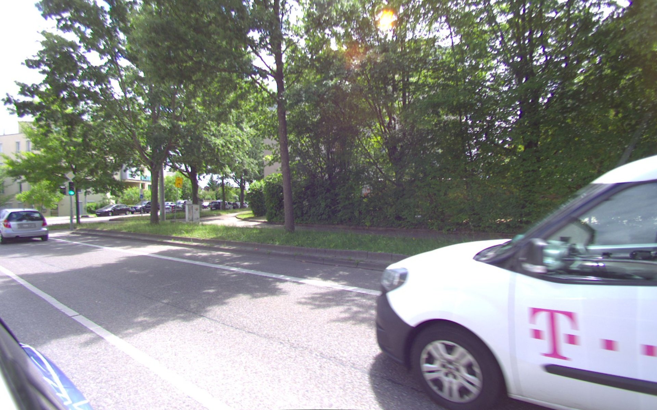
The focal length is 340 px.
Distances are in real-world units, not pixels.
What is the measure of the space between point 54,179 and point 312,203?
22.0 meters

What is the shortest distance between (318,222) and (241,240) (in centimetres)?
576

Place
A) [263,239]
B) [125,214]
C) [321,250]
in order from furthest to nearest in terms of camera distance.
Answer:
[125,214] > [263,239] > [321,250]

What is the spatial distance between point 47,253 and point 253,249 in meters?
8.33

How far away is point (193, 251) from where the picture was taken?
11888 millimetres

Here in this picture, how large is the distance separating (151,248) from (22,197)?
140 ft

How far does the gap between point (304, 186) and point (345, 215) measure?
8.87 feet

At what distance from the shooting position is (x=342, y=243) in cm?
930

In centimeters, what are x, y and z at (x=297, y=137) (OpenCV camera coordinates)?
(-108, -265, 1400)

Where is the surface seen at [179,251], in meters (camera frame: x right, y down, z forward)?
(-5.25, 1.68, 12.41)

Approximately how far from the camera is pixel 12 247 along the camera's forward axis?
49.2 feet

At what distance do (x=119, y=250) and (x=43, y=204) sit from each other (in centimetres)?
4106

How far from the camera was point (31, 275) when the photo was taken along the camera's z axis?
814cm

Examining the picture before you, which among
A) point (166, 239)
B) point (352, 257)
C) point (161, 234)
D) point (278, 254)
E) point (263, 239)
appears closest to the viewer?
point (352, 257)

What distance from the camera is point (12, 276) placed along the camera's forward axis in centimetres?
800

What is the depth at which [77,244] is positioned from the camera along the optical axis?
15914 millimetres

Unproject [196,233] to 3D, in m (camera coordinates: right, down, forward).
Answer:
(-5.52, 1.25, 14.92)

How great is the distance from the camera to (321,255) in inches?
353

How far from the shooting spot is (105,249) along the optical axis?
13.4 meters

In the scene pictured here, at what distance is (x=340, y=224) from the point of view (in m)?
15.6

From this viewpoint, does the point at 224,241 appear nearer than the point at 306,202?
Yes

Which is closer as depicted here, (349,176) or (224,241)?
(224,241)

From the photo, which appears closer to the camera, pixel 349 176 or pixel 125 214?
pixel 349 176
